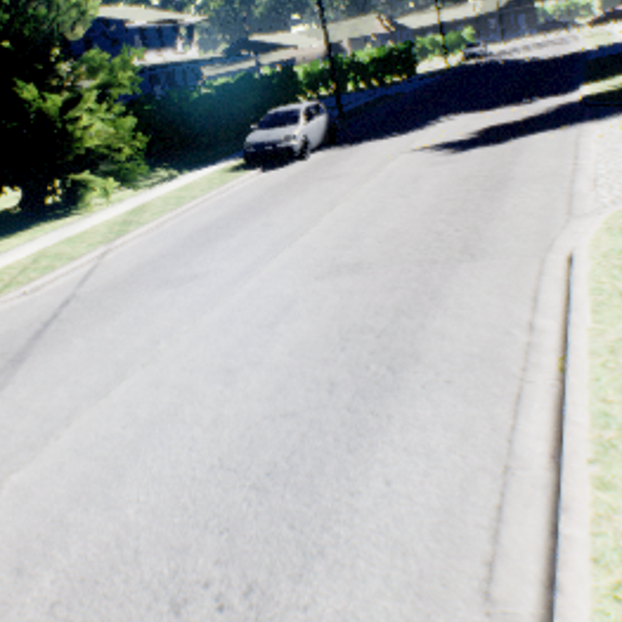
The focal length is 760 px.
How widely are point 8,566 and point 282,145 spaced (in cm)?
1840

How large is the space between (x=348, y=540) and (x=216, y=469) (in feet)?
4.75

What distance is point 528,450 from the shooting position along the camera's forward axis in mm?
5844

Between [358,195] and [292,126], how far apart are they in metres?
8.06

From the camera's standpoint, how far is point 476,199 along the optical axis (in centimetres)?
1348

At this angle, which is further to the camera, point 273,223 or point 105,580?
point 273,223

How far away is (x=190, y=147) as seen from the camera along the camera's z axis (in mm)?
36004

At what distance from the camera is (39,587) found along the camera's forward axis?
517 centimetres

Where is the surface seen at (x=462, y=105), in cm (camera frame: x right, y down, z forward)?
(598, -833, 3011)

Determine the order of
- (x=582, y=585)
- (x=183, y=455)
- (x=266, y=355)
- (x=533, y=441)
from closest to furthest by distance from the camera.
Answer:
(x=582, y=585), (x=533, y=441), (x=183, y=455), (x=266, y=355)

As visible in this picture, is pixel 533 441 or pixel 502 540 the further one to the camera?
pixel 533 441

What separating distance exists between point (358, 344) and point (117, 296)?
16.2ft

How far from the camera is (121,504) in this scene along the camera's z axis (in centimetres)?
596

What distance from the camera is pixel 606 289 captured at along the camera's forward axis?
8172mm

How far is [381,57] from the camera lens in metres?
59.1

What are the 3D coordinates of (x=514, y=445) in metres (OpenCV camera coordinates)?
(1.41, 0.89, 5.93)

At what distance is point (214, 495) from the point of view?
5891 mm

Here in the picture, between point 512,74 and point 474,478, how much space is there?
39.2 meters

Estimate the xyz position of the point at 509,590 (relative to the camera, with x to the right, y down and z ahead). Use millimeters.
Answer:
(1023, 1424, 4594)

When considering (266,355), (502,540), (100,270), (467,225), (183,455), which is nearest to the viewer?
(502,540)

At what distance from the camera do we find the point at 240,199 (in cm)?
1835

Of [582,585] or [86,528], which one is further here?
[86,528]

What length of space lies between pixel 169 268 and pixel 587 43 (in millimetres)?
50474
